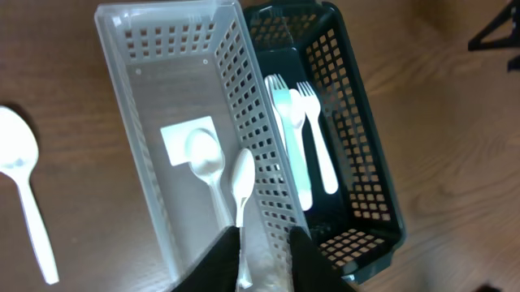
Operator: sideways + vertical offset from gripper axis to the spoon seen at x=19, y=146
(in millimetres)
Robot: Move 228 millimetres to the left and 36 millimetres down.
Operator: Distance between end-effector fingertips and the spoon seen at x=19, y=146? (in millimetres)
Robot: My estimate: 274 millimetres.
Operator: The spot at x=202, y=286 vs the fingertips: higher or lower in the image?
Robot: The spot at x=202, y=286 is lower in the image.
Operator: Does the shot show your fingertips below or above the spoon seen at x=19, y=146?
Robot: In the shot, the fingertips are below the spoon seen at x=19, y=146.
